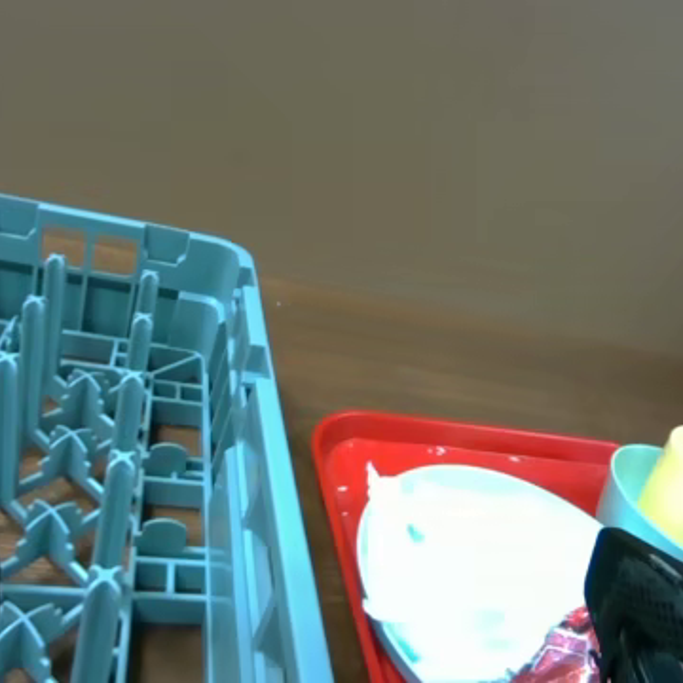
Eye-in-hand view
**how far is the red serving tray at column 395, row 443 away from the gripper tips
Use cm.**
34.5

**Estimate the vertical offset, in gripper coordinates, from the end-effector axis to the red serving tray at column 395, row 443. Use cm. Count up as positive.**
-18.0

